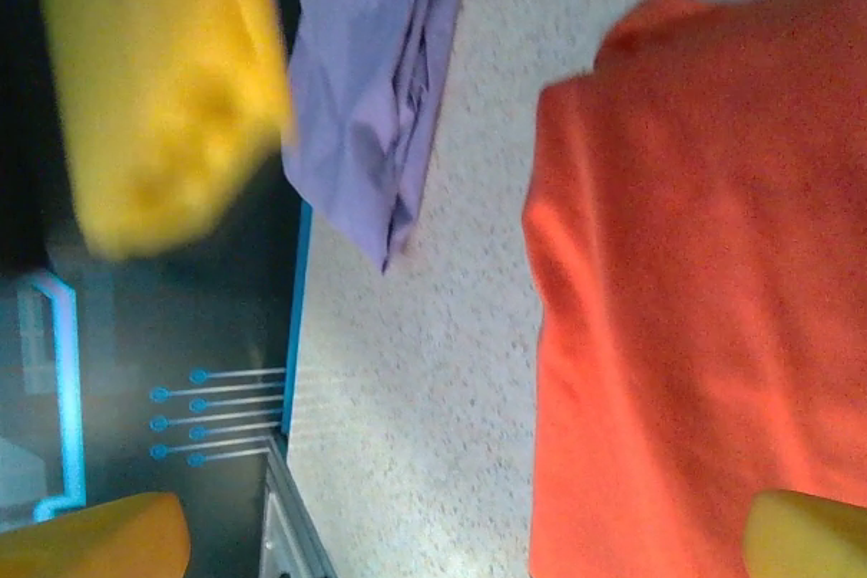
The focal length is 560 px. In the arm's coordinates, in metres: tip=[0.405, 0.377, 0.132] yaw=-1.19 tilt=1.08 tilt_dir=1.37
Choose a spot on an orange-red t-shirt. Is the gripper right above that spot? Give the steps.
Orange-red t-shirt: pixel (710, 277)
Spot straight below the gripper: (799, 447)
Gap right in the image ≈ -0.021 m
Gap up in the image ≈ 0.047 m
Image right, in the arm's axes = (cos(yaw), sin(yaw)) = (cos(-1.19), sin(-1.19)) = (0.372, -0.928)
Image up, in the arm's axes = (-sin(yaw), cos(yaw)) = (0.928, 0.372)
Move = gap right × image right + gap up × image up = -0.021 × (0.372, -0.928) + 0.047 × (0.928, 0.372) = (0.036, 0.037) m
Goal = tip + move = (0.405, 0.377) + (0.036, 0.037) = (0.441, 0.414) m
Distance to move = √(0.036² + 0.037²) = 0.052 m
Lined up (within 0.02 m)? 0.052 ≥ 0.02, so no
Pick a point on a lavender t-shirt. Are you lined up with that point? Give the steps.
Lavender t-shirt: pixel (374, 92)
Spot straight below the gripper: (799, 447)
Gap right in the image ≈ -0.215 m
Gap up in the image ≈ 0.173 m
Image right, in the arm's axes = (cos(yaw), sin(yaw)) = (cos(-1.19), sin(-1.19)) = (0.372, -0.928)
Image up, in the arm's axes = (-sin(yaw), cos(yaw)) = (0.928, 0.372)
Move = gap right × image right + gap up × image up = -0.215 × (0.372, -0.928) + 0.173 × (0.928, 0.372) = (0.081, 0.264) m
Goal = tip + move = (0.405, 0.377) + (0.081, 0.264) = (0.486, 0.641) m
Distance to move = √(0.081² + 0.264²) = 0.276 m
Lined up (within 0.02 m)? 0.276 ≥ 0.02, so no
